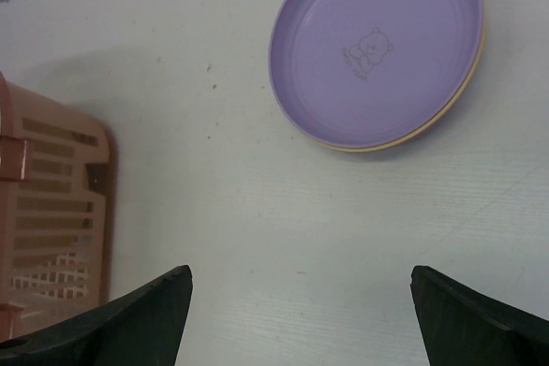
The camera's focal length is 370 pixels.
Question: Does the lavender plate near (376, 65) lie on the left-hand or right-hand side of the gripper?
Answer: right

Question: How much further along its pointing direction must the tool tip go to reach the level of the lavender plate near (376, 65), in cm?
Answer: 27.2 centimetres

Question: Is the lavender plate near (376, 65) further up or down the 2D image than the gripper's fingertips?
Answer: up

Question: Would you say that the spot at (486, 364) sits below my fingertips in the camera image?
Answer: yes

